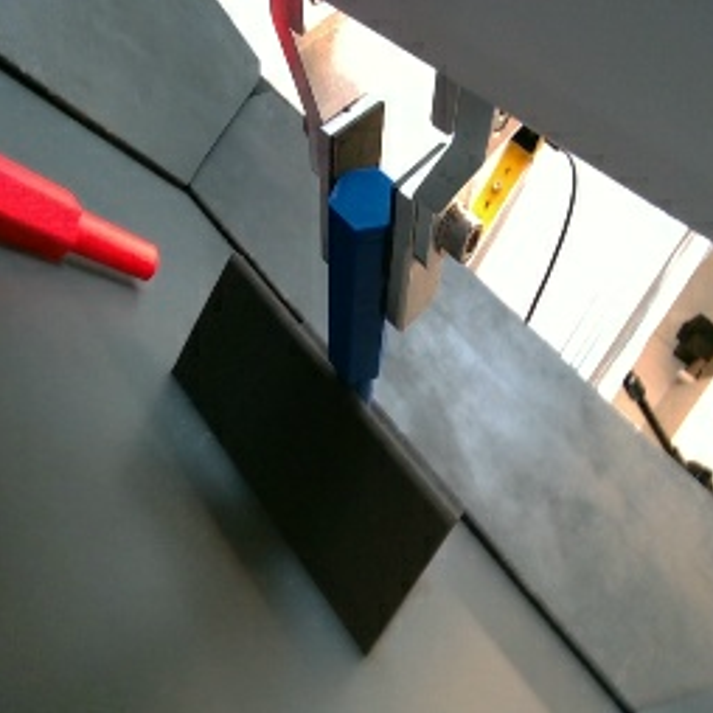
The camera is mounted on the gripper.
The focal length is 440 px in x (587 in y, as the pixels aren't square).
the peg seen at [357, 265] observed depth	126mm
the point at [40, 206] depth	169mm
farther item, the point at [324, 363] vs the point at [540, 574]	the point at [540, 574]
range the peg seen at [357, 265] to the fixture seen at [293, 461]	68mm
